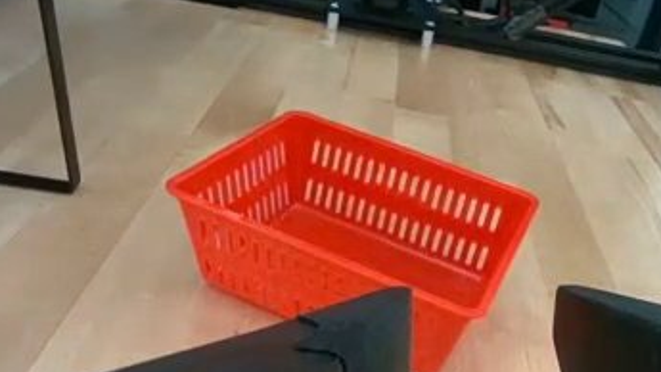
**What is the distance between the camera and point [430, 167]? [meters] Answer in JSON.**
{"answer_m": 0.349}

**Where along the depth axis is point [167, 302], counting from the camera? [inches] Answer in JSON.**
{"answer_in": 12.5}

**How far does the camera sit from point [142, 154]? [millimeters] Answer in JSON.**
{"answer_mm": 434}

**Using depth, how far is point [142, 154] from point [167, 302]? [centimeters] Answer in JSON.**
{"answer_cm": 14.7}

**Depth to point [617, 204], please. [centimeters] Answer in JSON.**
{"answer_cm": 45.0}

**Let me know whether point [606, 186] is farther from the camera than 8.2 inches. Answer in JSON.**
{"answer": true}

